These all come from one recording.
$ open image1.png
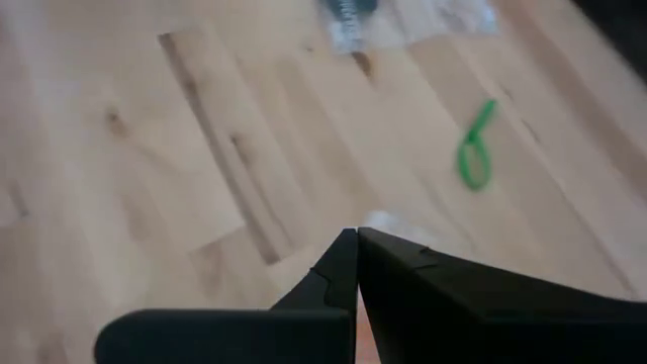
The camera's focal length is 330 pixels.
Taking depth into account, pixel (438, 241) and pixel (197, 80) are 0.209 meters apart.
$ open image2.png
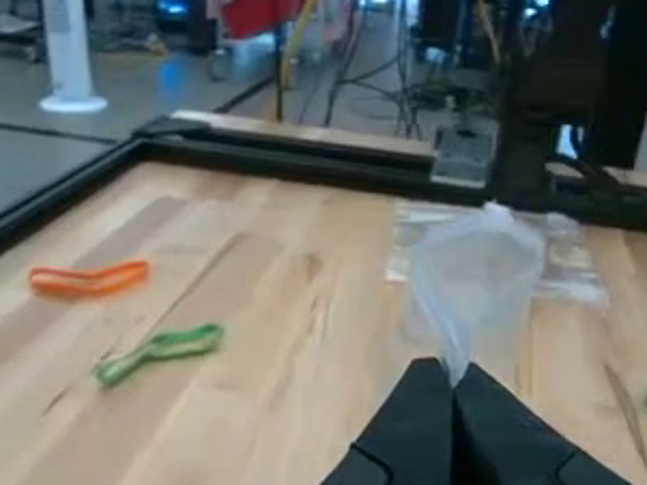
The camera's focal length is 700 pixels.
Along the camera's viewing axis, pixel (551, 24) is 0.533 meters out.
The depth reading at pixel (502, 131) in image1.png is 0.257 meters.
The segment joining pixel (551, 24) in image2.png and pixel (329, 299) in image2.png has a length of 0.275 meters.
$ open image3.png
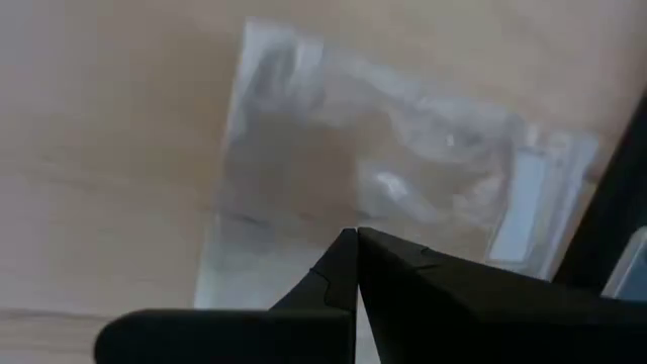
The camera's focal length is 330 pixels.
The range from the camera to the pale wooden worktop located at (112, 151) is 0.086 meters.
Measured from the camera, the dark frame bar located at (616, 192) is 0.148 meters away.
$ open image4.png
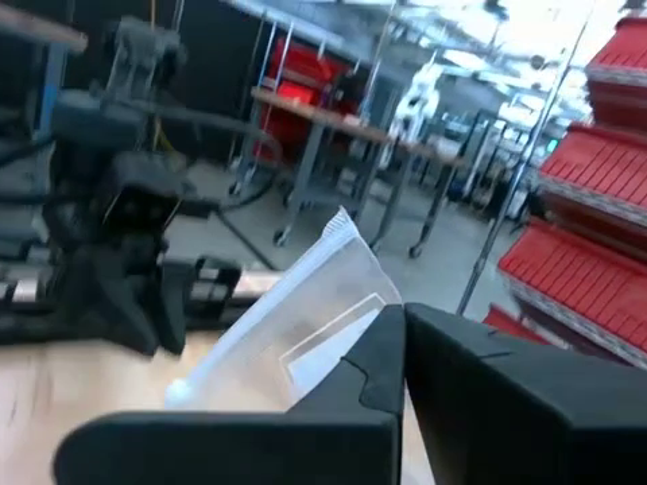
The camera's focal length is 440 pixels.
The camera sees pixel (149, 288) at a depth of 0.338 meters.
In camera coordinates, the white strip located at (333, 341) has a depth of 0.152 meters.
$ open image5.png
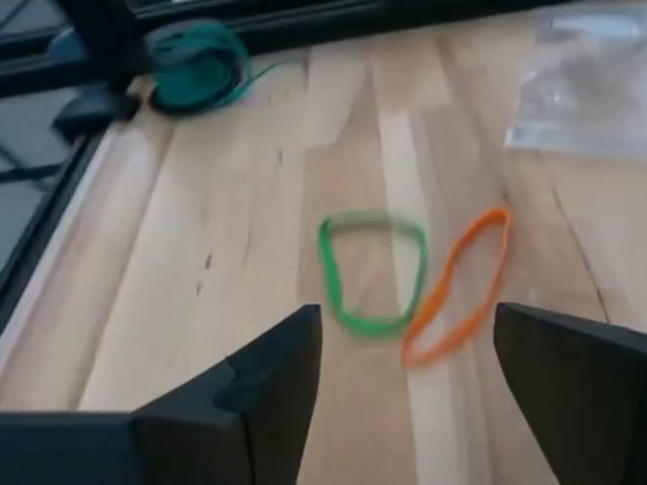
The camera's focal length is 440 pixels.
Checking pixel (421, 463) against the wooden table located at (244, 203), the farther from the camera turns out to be the wooden table located at (244, 203).
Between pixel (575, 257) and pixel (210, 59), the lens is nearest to pixel (575, 257).
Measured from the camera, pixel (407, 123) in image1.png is 0.251 meters away.
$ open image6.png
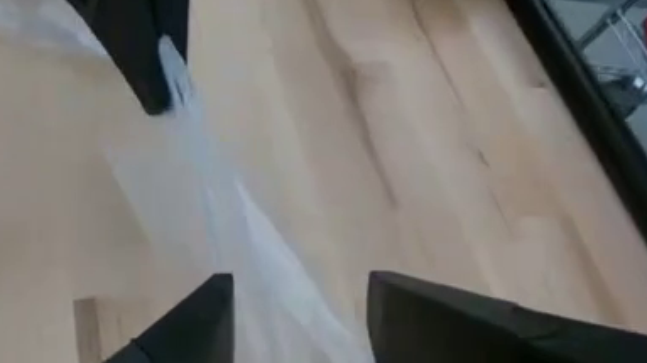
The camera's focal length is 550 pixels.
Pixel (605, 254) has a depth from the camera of 0.371 meters.
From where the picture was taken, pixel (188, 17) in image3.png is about 0.084 meters away.
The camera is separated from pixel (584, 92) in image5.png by 0.230 meters.
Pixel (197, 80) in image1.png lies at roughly 0.245 meters from the camera.
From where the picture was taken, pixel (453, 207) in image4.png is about 5.662 meters away.
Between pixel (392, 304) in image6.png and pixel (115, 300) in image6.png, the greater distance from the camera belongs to pixel (115, 300) in image6.png.
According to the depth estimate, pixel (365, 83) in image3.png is 0.103 meters from the camera.
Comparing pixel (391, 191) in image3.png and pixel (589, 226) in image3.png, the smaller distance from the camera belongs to pixel (391, 191) in image3.png.
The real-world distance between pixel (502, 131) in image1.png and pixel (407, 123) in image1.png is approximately 0.077 meters.
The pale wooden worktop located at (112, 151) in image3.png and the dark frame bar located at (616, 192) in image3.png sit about 0.200 meters from each other.
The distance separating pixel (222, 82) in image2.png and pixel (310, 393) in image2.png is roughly 3.794 meters.
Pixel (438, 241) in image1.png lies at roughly 0.223 meters from the camera.
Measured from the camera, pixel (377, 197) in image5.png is 0.218 meters away.
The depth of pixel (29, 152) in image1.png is 0.215 meters.
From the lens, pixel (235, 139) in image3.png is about 0.095 meters away.
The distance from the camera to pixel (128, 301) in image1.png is 0.194 meters.
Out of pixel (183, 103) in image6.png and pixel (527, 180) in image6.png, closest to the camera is pixel (183, 103) in image6.png.
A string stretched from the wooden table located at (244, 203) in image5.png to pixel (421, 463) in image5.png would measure 0.153 meters.
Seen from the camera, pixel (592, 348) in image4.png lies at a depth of 1.165 meters.
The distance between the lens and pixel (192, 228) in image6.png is 0.261 meters.
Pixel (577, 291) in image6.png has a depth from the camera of 0.343 meters.
